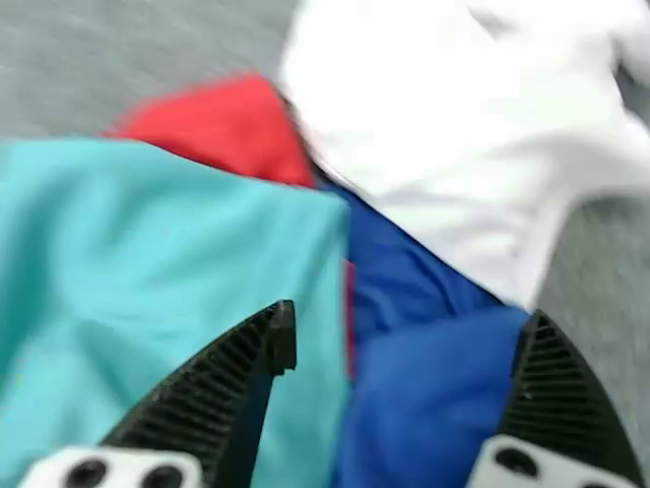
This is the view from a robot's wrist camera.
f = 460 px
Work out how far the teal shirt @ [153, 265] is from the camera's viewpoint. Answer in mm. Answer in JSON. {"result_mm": 215}
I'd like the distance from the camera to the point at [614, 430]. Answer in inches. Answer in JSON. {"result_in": 3}
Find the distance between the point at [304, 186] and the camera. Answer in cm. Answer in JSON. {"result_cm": 23}
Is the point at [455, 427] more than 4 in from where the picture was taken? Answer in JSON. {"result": true}
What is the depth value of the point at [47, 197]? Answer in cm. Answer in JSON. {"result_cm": 21}
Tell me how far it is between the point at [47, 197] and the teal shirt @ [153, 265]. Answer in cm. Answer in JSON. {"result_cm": 6}
